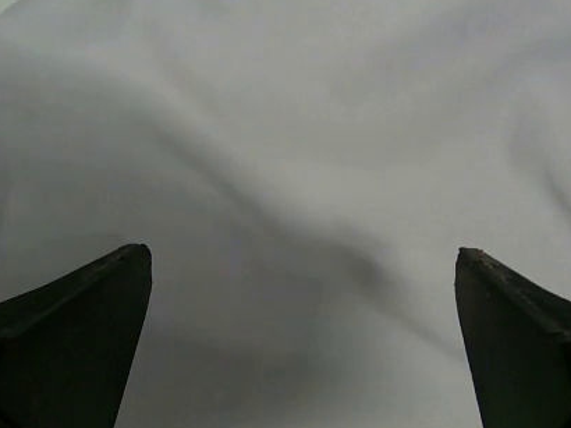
Does the spot at x=450, y=208 or the spot at x=2, y=377 sit farther from the camera?
spot at x=450, y=208
From this vantage point, how far off is the spot at x=280, y=349? (Unit: cm) Number only.
18.9
Is the spot at x=450, y=117 further away from the camera than the spot at x=21, y=39? Return a boolean.
true
Could you tell me how far apart the spot at x=450, y=208 and the spot at x=2, y=377 really are? (Unit: cm) Number only.
15.5
please estimate depth for the spot at x=210, y=211
(Unit: cm) Number only.
17.7
How far is the spot at x=280, y=349 from the spot at x=21, y=39? (Unit: cm) Number only.
12.5
